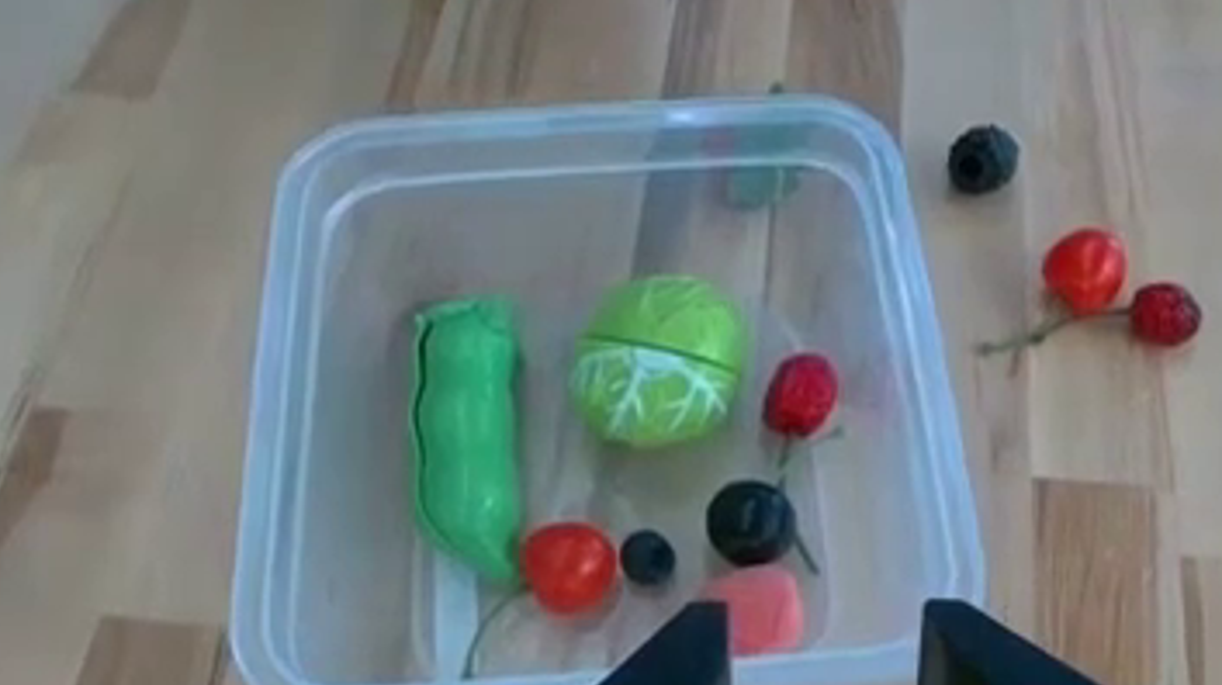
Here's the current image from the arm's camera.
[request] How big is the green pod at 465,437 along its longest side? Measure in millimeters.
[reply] 80mm
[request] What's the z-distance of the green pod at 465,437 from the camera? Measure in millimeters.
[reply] 316mm
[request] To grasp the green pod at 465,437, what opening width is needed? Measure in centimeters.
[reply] 3cm
